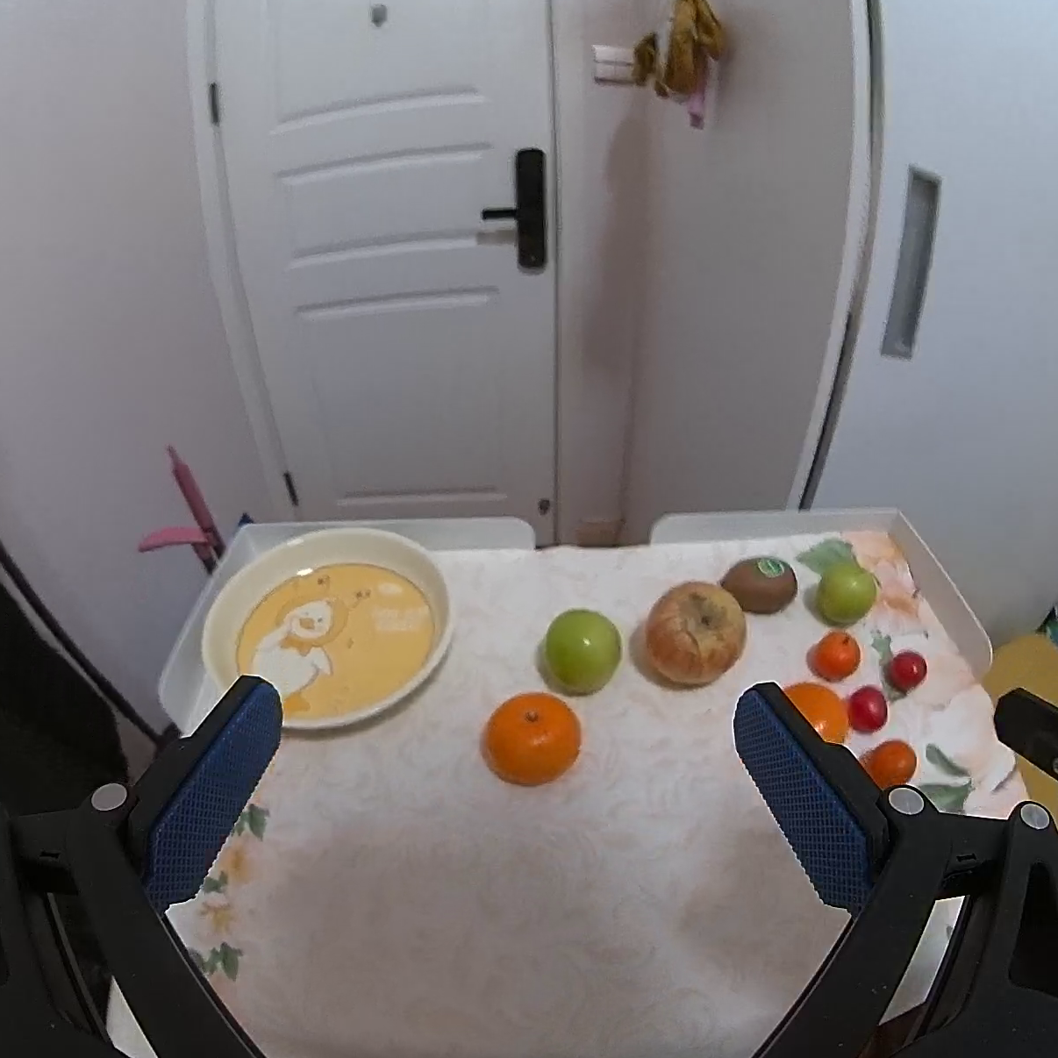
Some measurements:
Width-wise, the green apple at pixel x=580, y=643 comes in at 2 in.
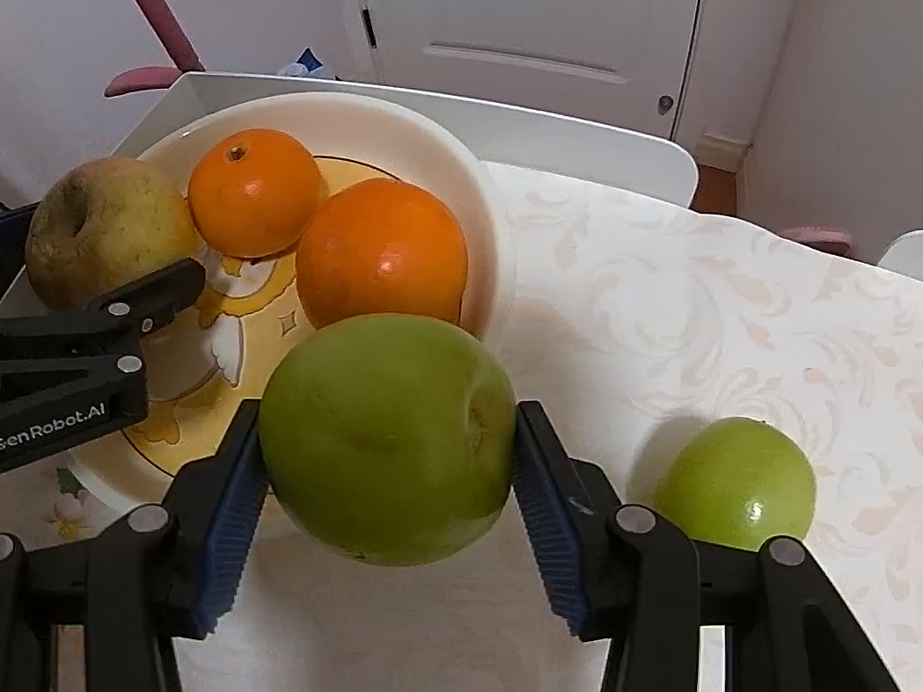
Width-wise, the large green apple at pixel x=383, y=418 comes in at 2 in.
